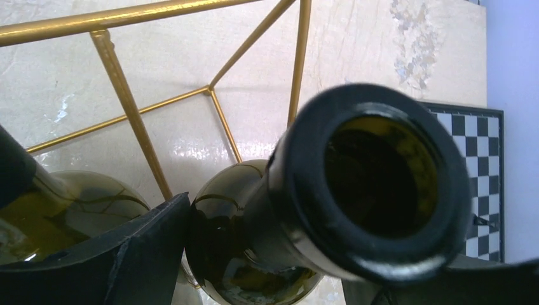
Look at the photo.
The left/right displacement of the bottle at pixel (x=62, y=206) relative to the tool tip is 3 in to the left.
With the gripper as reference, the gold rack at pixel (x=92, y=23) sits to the left.
